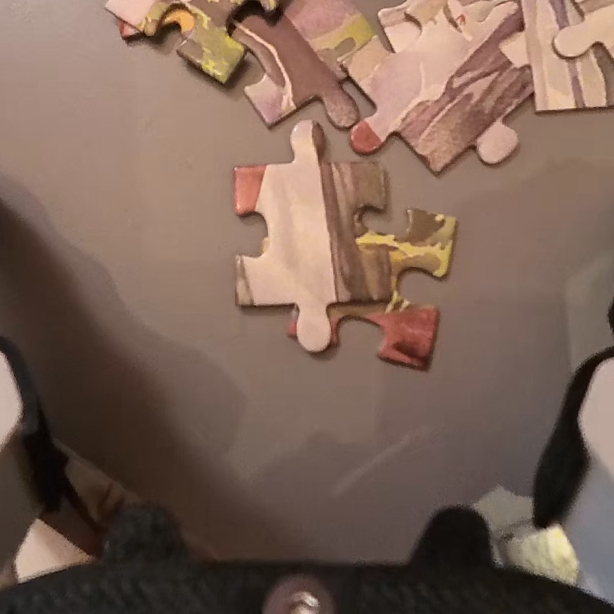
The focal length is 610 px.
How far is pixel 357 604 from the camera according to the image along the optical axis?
0.186ft

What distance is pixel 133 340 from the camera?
13.8 cm

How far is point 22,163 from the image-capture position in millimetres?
136

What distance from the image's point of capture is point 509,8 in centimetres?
13.5

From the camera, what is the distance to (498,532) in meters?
0.140

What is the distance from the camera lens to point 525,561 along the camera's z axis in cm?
14.0
